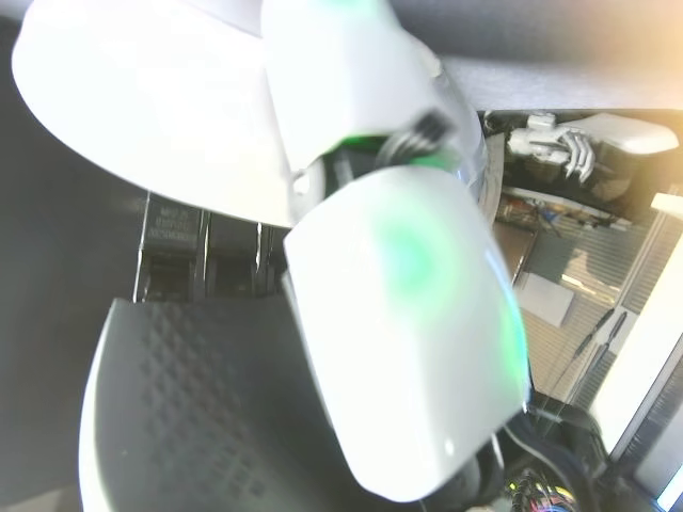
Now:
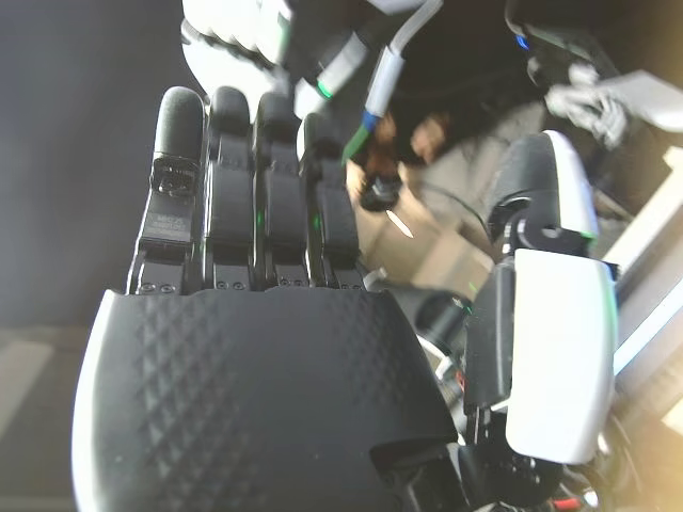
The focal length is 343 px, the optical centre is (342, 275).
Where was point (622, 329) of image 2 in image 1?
[677, 454]
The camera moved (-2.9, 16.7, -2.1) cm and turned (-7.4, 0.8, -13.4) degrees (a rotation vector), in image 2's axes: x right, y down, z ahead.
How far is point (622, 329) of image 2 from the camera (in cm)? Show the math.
Match in image 1: (677, 454)
Lens distortion: too large to triangulate
Depth ≈ 40.9 cm
